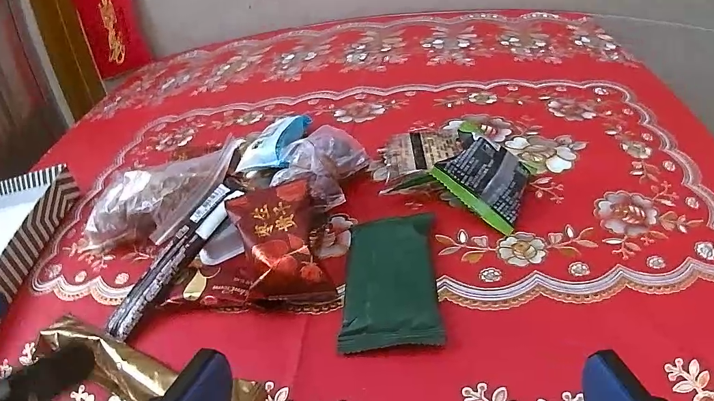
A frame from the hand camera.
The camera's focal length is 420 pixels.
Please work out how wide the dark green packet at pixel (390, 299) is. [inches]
1.9 in or so.
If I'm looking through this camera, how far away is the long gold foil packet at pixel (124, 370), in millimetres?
Roughly 160 mm from the viewpoint.
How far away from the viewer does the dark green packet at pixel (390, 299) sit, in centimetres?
It's about 21.3 cm away.
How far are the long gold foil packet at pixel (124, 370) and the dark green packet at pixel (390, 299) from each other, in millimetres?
The distance is about 141 mm.
